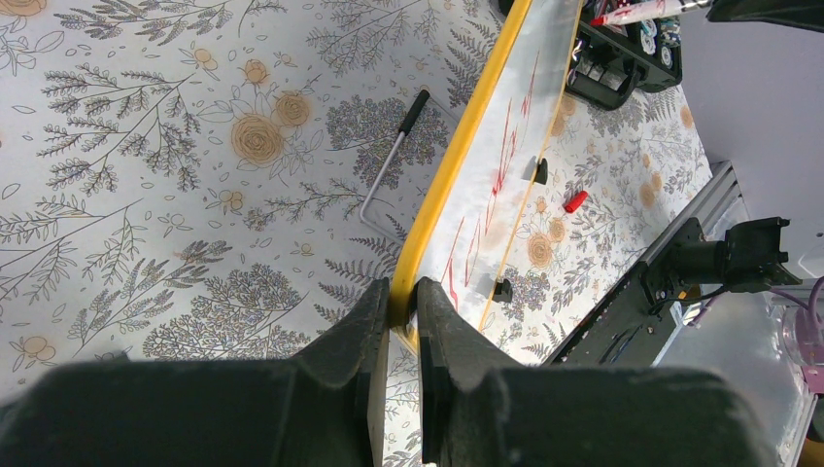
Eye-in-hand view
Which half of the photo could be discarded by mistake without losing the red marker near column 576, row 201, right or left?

left

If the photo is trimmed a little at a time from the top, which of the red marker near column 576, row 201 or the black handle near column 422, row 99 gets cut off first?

the black handle

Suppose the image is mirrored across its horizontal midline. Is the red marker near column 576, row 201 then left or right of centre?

right

